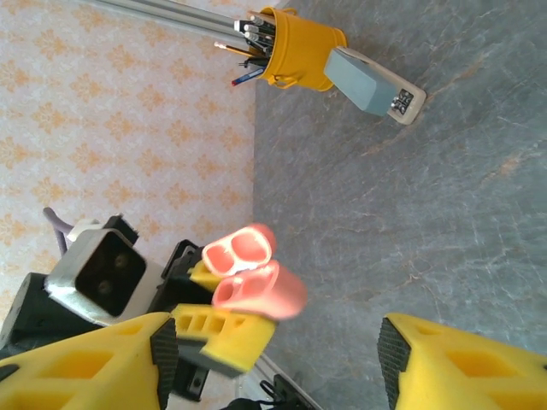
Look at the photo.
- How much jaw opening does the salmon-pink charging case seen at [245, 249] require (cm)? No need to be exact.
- 2 centimeters.
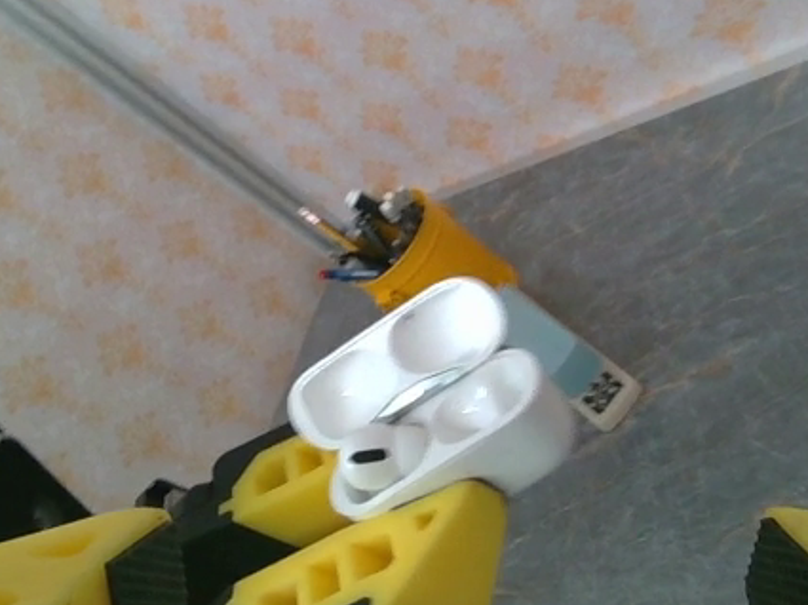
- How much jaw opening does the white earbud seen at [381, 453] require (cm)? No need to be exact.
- 2 centimeters.
